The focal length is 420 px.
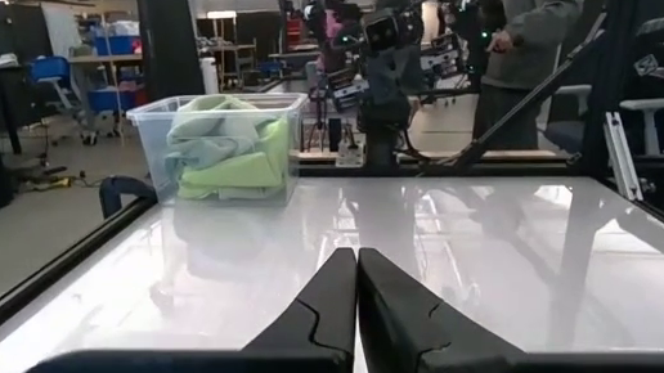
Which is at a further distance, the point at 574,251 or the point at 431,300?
the point at 574,251

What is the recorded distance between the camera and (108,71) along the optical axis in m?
4.45

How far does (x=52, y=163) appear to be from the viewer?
12.812 feet

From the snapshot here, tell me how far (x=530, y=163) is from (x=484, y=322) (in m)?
0.46

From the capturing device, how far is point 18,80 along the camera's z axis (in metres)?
3.82

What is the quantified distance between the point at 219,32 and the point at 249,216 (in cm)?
420.1

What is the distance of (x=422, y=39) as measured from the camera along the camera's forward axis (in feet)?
1.92

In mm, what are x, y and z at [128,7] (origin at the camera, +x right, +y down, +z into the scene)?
(-2146, -1886, 4345)

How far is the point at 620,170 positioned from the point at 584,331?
400mm

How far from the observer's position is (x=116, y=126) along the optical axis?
469.6cm

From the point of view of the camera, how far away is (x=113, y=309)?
1.320 feet

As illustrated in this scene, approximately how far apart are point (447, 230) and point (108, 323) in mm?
401

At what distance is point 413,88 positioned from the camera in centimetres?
55.3

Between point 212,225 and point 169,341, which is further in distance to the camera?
point 212,225

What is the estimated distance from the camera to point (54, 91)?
13.898 feet

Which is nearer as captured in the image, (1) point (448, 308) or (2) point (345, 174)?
(1) point (448, 308)

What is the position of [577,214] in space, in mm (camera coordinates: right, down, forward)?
(337, 38, 578)

